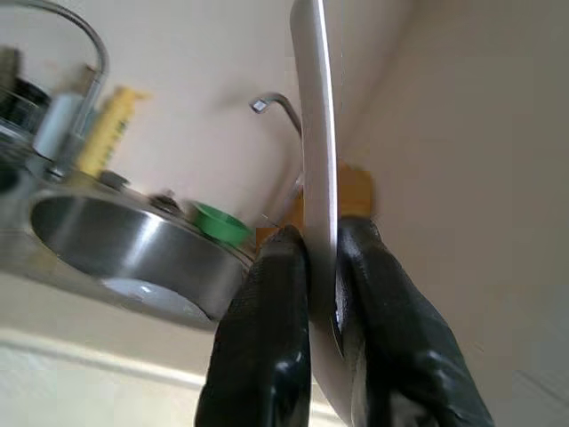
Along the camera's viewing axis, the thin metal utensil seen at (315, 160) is 8 cm out.
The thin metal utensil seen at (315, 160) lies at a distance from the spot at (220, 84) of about 82 cm.
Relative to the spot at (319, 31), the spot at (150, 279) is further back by 65 cm.
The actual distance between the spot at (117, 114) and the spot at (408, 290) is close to 83 cm.
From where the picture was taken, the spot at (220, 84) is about 83 cm away.
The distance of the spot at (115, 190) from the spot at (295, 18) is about 80 cm.
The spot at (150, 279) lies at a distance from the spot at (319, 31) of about 73 cm.
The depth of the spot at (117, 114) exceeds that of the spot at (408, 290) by 71 cm.
